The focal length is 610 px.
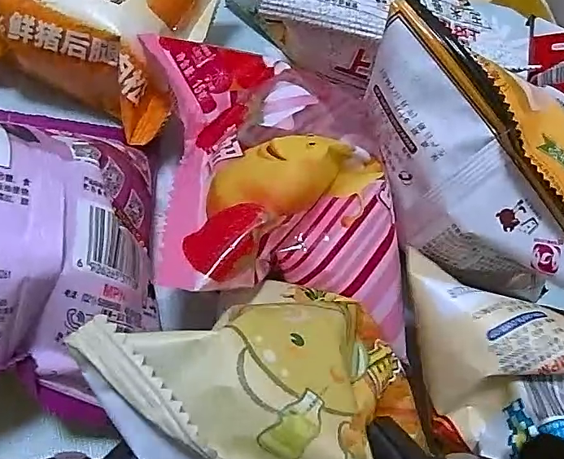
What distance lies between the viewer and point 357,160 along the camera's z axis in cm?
18.7

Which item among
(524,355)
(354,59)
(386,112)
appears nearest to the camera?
(524,355)

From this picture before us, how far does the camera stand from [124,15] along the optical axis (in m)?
0.21

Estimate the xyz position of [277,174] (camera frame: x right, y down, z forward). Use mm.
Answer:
(-1, -16, 174)

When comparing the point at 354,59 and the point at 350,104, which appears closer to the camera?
the point at 350,104

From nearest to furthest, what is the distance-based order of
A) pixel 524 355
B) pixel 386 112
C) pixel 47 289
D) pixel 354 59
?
1. pixel 47 289
2. pixel 524 355
3. pixel 386 112
4. pixel 354 59

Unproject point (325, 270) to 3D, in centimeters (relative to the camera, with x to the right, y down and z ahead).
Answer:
(1.3, 1.2, 18.4)

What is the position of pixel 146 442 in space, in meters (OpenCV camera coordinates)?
(-0.028, 0.043, 0.117)

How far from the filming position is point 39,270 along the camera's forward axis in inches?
5.42

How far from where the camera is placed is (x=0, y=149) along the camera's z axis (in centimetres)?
14.1

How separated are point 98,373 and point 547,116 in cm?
16.7

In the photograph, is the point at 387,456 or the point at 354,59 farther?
the point at 354,59

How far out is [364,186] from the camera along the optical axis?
189 mm

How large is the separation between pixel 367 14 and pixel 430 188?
0.261ft

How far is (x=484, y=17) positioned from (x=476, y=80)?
0.09 meters

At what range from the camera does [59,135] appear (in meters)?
0.17

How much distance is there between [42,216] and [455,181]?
0.12 meters

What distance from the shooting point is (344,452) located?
0.12 meters

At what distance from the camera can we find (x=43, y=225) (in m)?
0.14

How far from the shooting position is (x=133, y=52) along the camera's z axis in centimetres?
21.3

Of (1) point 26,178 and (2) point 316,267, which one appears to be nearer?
(1) point 26,178

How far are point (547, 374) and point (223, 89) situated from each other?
0.463ft

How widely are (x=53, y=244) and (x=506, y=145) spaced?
13.4cm
